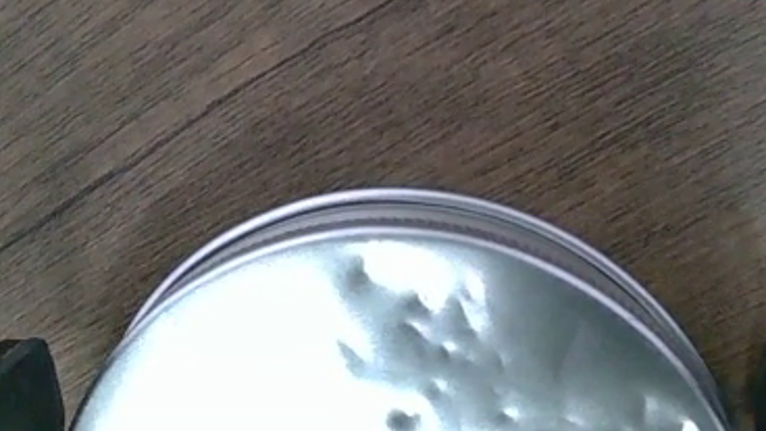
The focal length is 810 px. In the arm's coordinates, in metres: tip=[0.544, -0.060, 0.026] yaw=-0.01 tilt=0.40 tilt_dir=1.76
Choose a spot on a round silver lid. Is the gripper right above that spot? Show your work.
Round silver lid: pixel (369, 411)
Where the gripper would land: (404, 391)
Gap right in the image ~ -0.003 m
Gap up in the image ~ 0.002 m
Image right, in the arm's axes = (cos(yaw), sin(yaw)) = (cos(-0.01), sin(-0.01)) = (1.000, -0.010)
Image up, in the arm's axes = (-sin(yaw), cos(yaw)) = (0.010, 1.000)
Move = gap right * image right + gap up * image up = -0.003 * (1.000, -0.010) + 0.002 * (0.010, 1.000) = (-0.003, 0.002) m
New position = tip + move = (0.544, -0.060) + (-0.003, 0.002) = (0.541, -0.058) m
Distance to move = sqrt((-0.003)**2 + 0.002**2) = 0.004 m
Lined up (within 0.02 m)? 0.004 < 0.02, so yes
